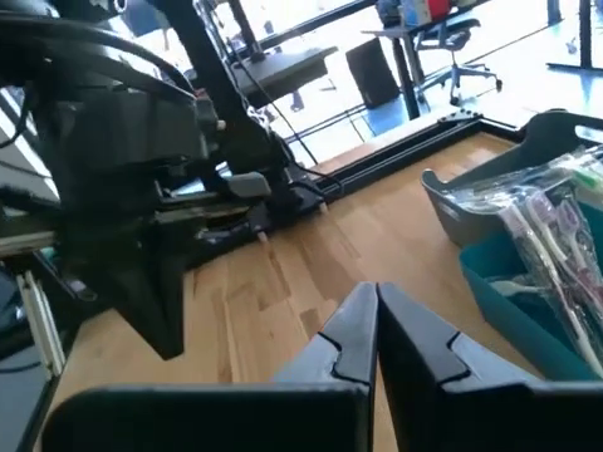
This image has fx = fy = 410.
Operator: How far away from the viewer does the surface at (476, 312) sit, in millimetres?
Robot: 374
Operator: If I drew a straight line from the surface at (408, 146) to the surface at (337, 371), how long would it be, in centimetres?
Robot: 70.8
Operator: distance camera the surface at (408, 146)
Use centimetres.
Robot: 72.3
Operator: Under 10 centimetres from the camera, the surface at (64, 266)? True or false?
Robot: False.
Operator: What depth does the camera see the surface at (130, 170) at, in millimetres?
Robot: 223
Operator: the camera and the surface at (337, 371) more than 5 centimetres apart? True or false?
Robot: True.
